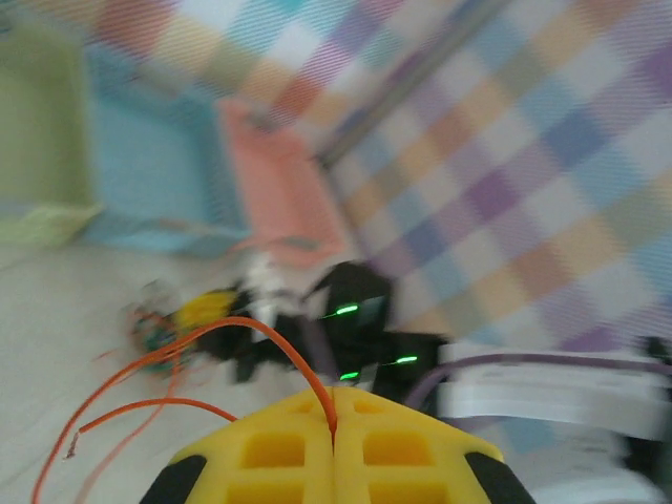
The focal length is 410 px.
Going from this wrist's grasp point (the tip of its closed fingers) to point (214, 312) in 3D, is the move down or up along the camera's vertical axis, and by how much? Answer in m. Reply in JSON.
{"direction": "down", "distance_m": 0.025}

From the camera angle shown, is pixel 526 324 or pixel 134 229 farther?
pixel 526 324

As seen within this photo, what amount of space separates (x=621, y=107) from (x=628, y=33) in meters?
0.126

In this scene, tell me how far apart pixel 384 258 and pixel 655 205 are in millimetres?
523

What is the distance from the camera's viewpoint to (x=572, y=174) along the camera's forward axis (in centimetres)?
74.3

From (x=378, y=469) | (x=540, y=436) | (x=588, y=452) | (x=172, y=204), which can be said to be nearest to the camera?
(x=378, y=469)

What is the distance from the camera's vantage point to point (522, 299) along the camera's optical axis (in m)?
0.790

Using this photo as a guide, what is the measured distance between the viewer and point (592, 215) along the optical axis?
72.2 centimetres

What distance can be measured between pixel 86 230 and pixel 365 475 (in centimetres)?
51.5

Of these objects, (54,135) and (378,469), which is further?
(54,135)

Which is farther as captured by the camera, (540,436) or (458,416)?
(540,436)

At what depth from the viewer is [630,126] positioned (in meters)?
0.690

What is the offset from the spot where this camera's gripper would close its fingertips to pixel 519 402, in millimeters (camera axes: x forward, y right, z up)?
(278, 171, -100)

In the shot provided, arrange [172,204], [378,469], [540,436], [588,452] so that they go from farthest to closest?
[540,436] > [172,204] > [588,452] > [378,469]

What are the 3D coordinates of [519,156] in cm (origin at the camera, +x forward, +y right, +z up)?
(80.4, 37.1, 18.9)

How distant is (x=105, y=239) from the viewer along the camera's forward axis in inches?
19.80

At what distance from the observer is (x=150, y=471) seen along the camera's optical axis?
41.0 cm

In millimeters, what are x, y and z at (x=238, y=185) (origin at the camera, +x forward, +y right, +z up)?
(626, -138, 103)

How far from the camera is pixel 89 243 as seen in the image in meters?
0.498

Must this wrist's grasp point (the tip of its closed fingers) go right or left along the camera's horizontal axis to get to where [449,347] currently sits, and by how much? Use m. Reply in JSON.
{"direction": "right", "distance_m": 0.118}

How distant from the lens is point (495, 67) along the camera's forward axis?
0.840m

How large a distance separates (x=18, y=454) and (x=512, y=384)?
43.4 centimetres

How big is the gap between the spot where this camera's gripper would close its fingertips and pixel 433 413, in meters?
0.336

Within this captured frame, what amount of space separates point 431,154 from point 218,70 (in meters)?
0.478

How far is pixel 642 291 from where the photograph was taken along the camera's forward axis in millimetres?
673

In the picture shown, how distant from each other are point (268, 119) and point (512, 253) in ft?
1.783

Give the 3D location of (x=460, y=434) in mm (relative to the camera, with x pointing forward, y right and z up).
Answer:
(69, 22, -31)
